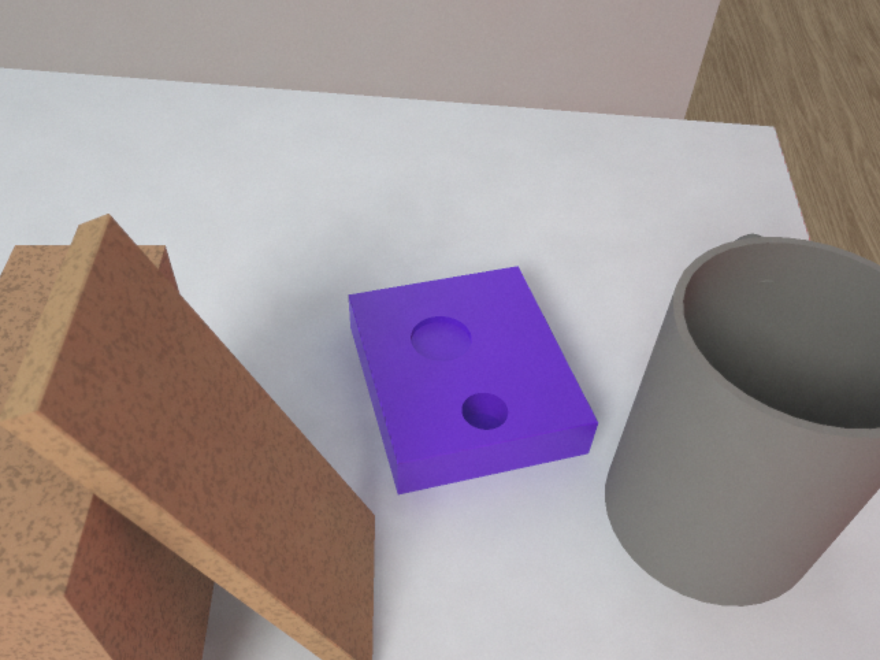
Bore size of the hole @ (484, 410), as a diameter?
19 millimeters
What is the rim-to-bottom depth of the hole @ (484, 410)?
14 millimeters
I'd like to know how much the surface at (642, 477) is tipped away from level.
90°
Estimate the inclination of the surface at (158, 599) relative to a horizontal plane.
90°
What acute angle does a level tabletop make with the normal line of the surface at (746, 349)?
0°
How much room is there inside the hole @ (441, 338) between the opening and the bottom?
4 millimeters
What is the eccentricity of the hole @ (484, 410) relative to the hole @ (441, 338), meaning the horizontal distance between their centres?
44 millimeters
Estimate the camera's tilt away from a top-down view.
44°
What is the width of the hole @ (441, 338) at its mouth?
27 millimeters
